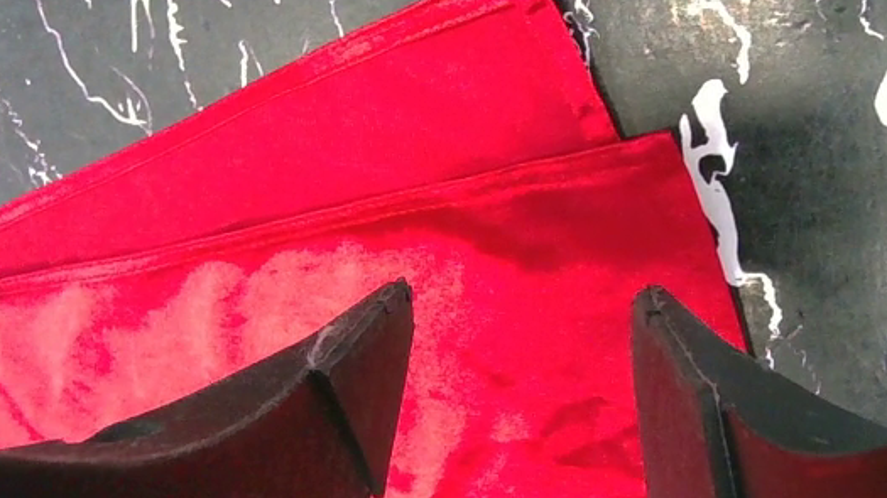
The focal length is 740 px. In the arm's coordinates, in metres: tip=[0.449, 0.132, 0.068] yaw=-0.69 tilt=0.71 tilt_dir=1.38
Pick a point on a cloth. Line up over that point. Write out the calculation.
Cloth: at (419, 161)
Where the gripper would land: (593, 236)
Error right in the picture ≈ -0.053 m
Error up in the picture ≈ 0.017 m
Picture right, in the arm's axes = (cos(yaw), sin(yaw)) = (cos(-0.69), sin(-0.69)) = (0.771, -0.637)
Picture up, in the arm's axes = (-sin(yaw), cos(yaw)) = (0.637, 0.771)
Move = error right × picture right + error up × picture up = -0.053 × (0.771, -0.637) + 0.017 × (0.637, 0.771) = (-0.030, 0.047) m
Goal = tip + move = (0.449, 0.132) + (-0.030, 0.047) = (0.419, 0.179) m
Distance to move = √((-0.030)² + 0.047²) = 0.056 m
Lined up before moving (within 0.02 m)? 0.056 ≥ 0.02, so no
